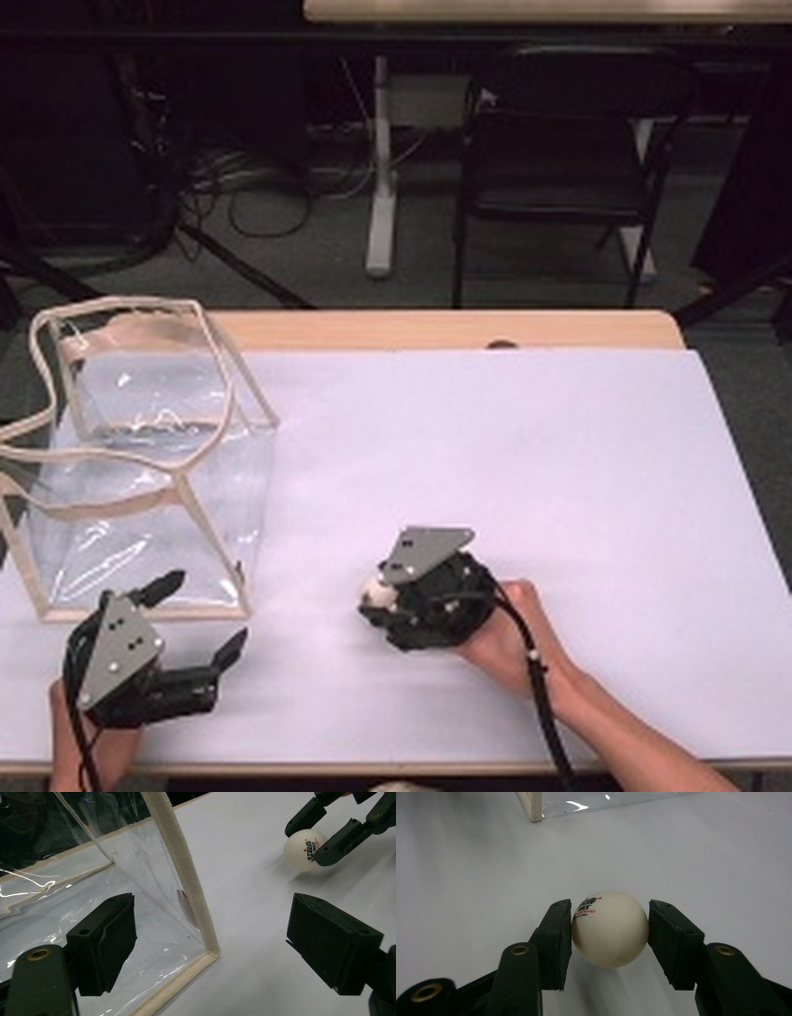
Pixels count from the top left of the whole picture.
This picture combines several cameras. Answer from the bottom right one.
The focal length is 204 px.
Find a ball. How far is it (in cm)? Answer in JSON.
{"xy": [610, 928], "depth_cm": 7.5}
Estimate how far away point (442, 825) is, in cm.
17.1
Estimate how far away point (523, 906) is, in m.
0.145
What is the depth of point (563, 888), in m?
0.156
